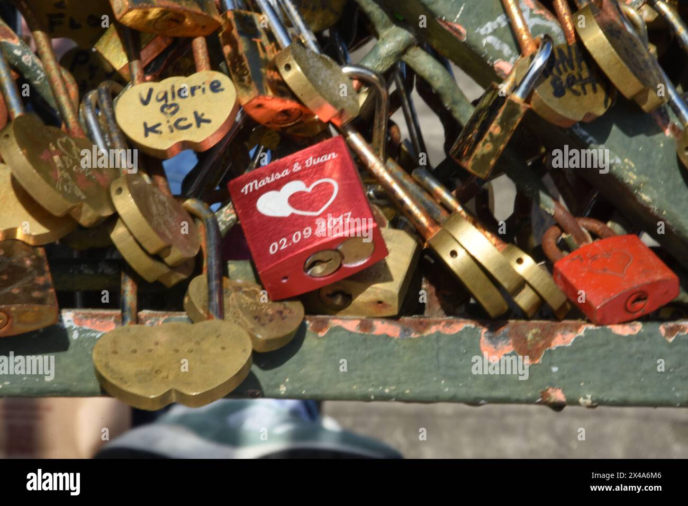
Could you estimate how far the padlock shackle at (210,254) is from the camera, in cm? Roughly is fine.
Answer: That's 46 centimeters.
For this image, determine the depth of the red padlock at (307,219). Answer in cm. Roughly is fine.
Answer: It's roughly 45 centimeters from the lens.
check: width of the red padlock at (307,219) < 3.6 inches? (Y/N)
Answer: Y.
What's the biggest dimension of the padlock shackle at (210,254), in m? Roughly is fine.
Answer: I make the padlock shackle at (210,254) about 0.04 meters.
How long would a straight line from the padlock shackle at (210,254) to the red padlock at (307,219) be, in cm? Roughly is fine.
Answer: Close to 3 centimeters.
